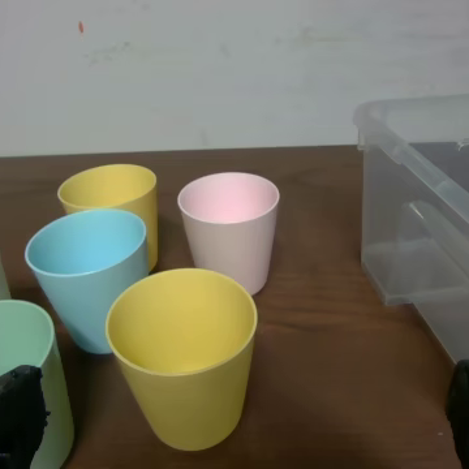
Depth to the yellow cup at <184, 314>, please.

Depth: 9.9 inches.

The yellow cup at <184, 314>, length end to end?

close to 3.9 inches

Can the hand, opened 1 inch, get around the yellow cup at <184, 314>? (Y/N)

N.

